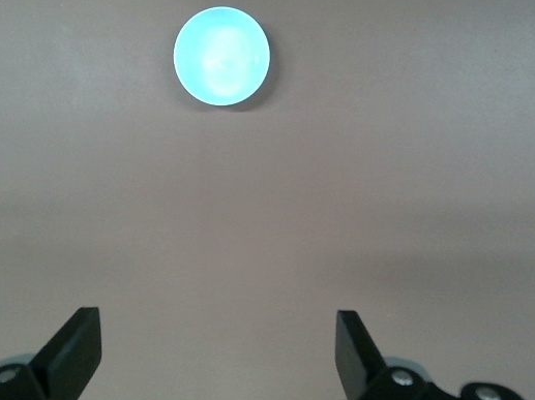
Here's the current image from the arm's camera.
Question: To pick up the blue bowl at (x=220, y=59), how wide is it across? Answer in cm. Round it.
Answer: 12

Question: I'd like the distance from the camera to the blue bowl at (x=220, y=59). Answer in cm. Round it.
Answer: 53

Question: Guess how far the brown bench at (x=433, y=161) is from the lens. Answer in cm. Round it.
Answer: 53

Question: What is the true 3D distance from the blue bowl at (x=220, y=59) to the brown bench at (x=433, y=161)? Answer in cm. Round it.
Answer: 31

